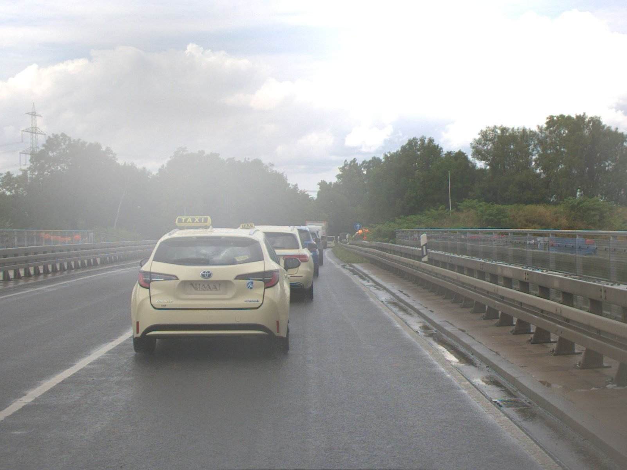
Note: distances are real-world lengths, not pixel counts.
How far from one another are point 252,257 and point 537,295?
12.5ft

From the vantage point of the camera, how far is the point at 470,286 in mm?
20903

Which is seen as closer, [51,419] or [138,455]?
[138,455]

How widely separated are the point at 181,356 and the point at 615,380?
5.04m

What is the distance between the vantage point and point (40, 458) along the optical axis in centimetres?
854

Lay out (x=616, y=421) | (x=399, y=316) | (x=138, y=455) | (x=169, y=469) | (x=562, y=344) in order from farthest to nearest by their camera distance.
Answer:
(x=399, y=316) > (x=562, y=344) > (x=616, y=421) > (x=138, y=455) > (x=169, y=469)

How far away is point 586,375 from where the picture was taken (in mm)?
12309

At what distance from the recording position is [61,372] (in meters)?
13.3

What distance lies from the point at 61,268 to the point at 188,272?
26.0 meters

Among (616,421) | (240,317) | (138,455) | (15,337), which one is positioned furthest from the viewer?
(15,337)

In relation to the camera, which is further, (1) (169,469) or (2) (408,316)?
(2) (408,316)

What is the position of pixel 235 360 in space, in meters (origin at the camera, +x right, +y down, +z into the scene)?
(-0.85, 1.35, 14.63)

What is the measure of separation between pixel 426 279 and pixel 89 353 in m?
16.8

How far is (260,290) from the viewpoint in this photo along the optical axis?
14.2 m

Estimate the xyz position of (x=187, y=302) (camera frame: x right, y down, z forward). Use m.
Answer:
(-1.33, 0.71, 14.17)

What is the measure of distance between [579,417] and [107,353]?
6.99m

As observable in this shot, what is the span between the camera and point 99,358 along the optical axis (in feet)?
48.5

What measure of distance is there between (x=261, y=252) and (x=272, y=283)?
100cm

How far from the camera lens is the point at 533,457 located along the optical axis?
8.76 meters

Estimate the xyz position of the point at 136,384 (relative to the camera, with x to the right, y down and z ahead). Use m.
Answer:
(-1.64, 1.37, 12.40)

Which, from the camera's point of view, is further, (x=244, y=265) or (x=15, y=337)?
(x=15, y=337)

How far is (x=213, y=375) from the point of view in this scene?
1392 centimetres

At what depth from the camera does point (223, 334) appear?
46.4 ft
